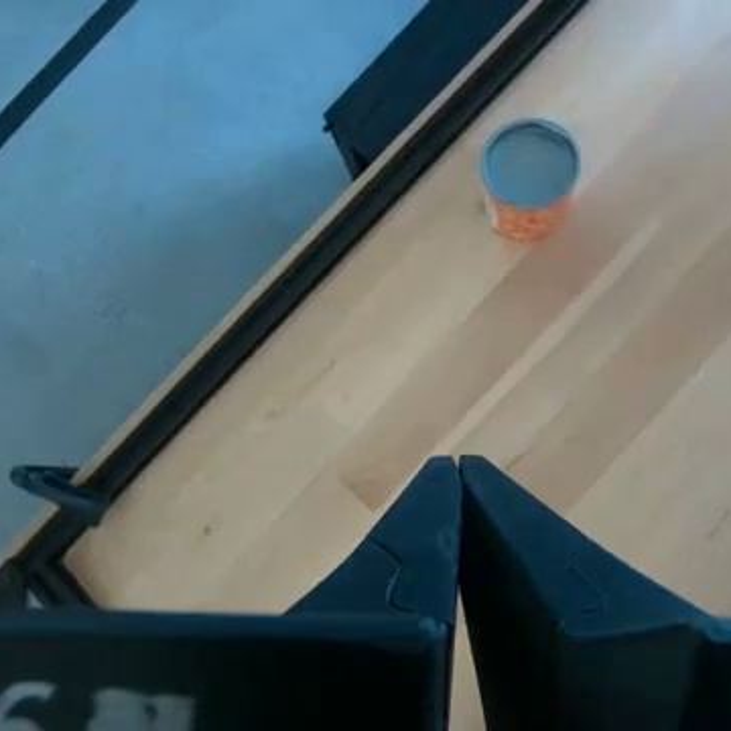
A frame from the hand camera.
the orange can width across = 0.062 m.
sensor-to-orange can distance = 0.433 m.
